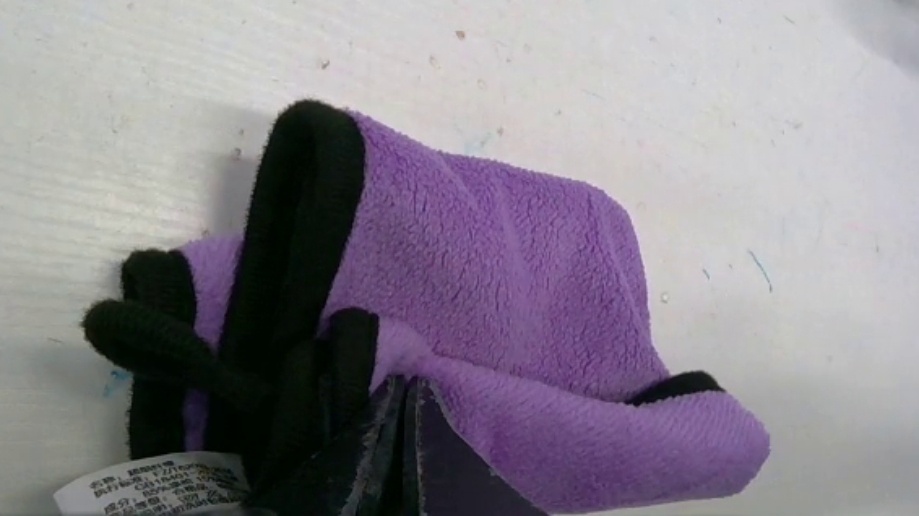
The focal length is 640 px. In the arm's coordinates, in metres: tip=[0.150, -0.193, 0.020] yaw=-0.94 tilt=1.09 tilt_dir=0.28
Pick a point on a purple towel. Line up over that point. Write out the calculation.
Purple towel: at (499, 275)
Spot straight below the gripper: (370, 392)
Gap right in the image ≈ 0.019 m
Gap up in the image ≈ 0.028 m
Image right, in the arm's axes = (cos(yaw), sin(yaw)) = (cos(-0.94), sin(-0.94)) = (0.590, -0.808)
Image up, in the arm's axes = (-sin(yaw), cos(yaw)) = (0.808, 0.590)
Move = gap right × image right + gap up × image up = 0.019 × (0.590, -0.808) + 0.028 × (0.808, 0.590) = (0.034, 0.001) m
Target = tip + move = (0.150, -0.193) + (0.034, 0.001) = (0.184, -0.192) m
Length of the move = √(0.034² + 0.001²) = 0.034 m
Lined up already (within 0.02 m)? 0.034 ≥ 0.02, so no
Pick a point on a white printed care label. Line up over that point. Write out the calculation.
White printed care label: at (184, 482)
Spot straight below the gripper: (370, 392)
Gap right in the image ≈ -0.050 m
Gap up in the image ≈ -0.016 m
Image right, in the arm's axes = (cos(yaw), sin(yaw)) = (cos(-0.94), sin(-0.94)) = (0.590, -0.808)
Image up, in the arm's axes = (-sin(yaw), cos(yaw)) = (0.808, 0.590)
Move = gap right × image right + gap up × image up = -0.050 × (0.590, -0.808) + (-0.016) × (0.808, 0.590) = (-0.042, 0.031) m
Target = tip + move = (0.150, -0.193) + (-0.042, 0.031) = (0.108, -0.162) m
Length of the move = √((-0.042)² + 0.031²) = 0.052 m
Lined up already (within 0.02 m)? 0.052 ≥ 0.02, so no
